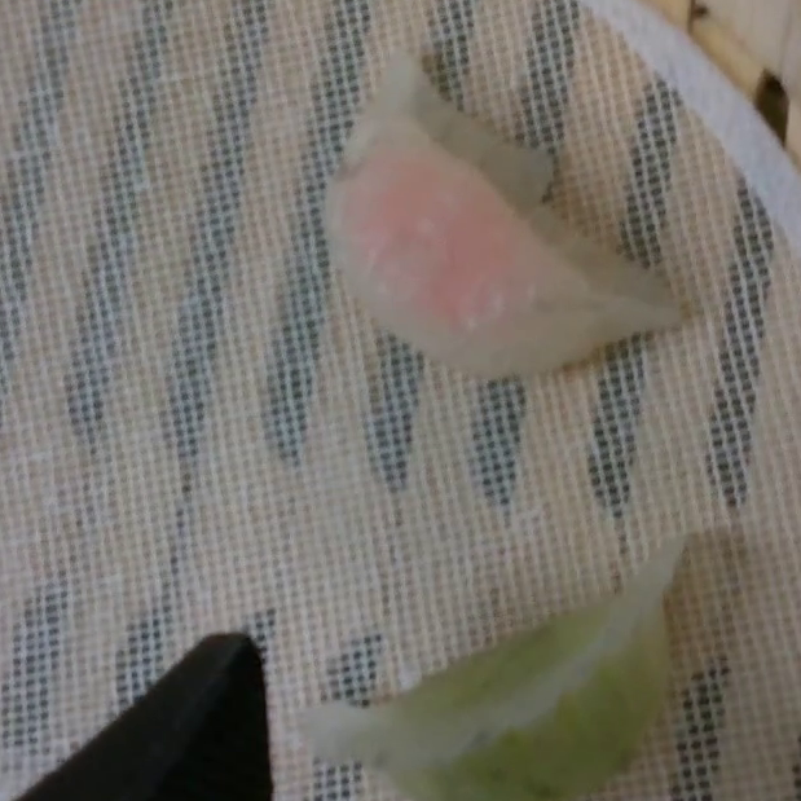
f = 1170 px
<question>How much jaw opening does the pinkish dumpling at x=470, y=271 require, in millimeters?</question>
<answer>27 millimeters.</answer>
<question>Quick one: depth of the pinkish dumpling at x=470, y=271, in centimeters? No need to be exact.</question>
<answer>14 centimeters.</answer>
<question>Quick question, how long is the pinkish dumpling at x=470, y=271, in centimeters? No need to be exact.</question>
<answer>4 centimeters.</answer>
